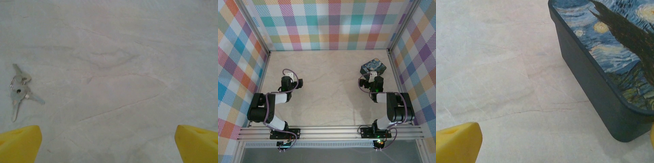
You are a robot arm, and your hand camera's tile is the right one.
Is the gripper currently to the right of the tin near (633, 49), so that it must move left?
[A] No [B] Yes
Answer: [A]
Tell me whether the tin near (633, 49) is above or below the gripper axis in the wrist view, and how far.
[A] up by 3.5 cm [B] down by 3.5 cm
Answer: [A]
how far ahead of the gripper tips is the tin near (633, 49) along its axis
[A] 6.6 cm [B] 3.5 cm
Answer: [B]
